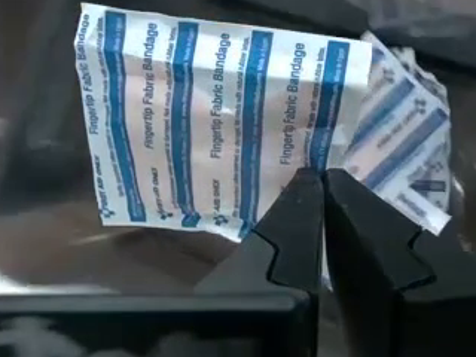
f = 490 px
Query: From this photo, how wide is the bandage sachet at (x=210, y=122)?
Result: My estimate is 6.0 centimeters.
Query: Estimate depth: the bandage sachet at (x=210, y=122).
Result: 10.9 centimeters from the camera.
